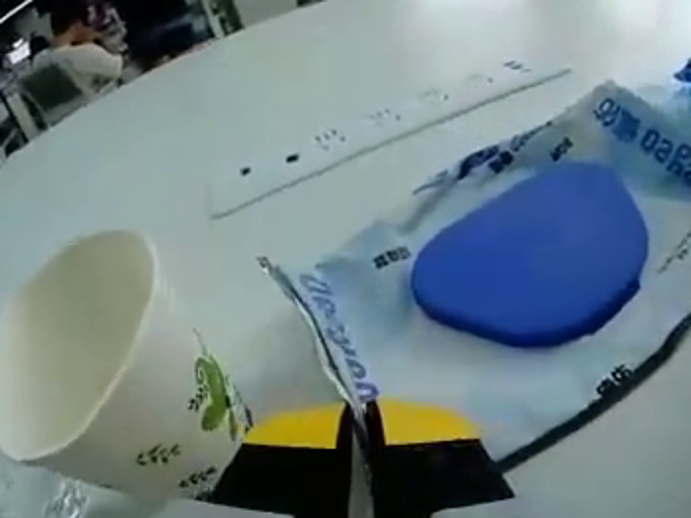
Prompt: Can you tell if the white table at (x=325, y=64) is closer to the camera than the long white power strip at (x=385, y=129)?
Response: No.

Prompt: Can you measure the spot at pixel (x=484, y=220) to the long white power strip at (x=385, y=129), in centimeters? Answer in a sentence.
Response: The long white power strip at (x=385, y=129) lies at a distance from the spot at pixel (x=484, y=220) of about 12.7 cm.

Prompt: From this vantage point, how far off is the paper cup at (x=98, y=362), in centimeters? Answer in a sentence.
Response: Along the camera's viewing axis, the paper cup at (x=98, y=362) is 11.4 cm out.

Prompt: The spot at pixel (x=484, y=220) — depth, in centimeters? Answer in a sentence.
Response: The camera is separated from the spot at pixel (x=484, y=220) by 17.2 cm.

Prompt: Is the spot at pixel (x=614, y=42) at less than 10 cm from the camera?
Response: No.

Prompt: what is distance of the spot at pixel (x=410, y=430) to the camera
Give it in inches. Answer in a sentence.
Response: Seen from the camera, the spot at pixel (x=410, y=430) lies at a depth of 3.6 in.

